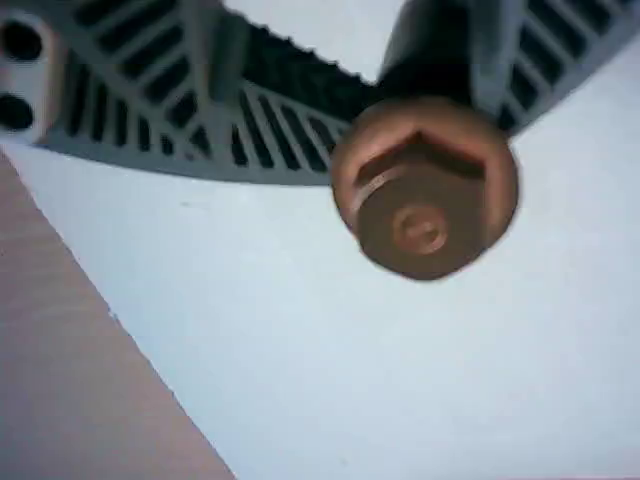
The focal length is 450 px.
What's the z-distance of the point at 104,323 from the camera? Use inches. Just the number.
8.3

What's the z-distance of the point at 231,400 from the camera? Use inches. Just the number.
8.2

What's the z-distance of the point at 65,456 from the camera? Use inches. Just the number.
6.9

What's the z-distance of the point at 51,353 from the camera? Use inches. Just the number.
7.7

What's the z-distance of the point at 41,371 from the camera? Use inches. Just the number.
7.5

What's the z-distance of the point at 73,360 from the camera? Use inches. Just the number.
7.7

